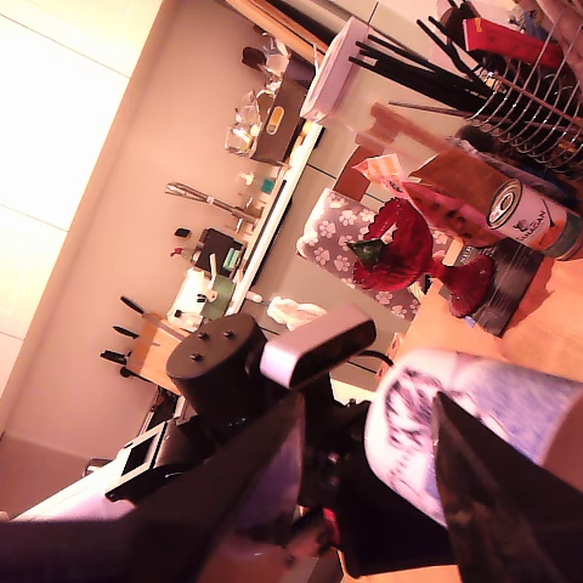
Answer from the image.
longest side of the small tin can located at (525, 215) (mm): 100
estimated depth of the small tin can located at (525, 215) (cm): 54.4
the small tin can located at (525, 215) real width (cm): 5.1
